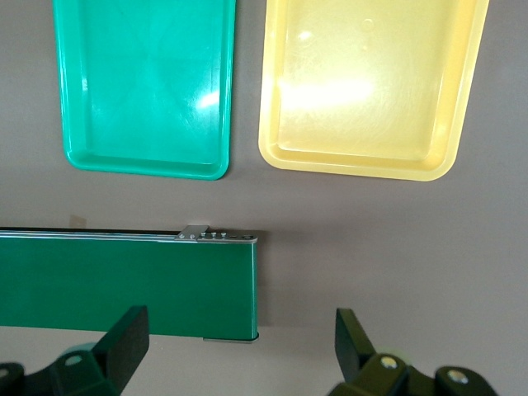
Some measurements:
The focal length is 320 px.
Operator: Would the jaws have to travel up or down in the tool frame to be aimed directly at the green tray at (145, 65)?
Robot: Up.
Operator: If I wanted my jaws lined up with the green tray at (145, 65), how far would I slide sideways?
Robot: Left by 6.4 inches.
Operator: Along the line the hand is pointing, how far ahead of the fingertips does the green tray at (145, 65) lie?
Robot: 12.8 inches.
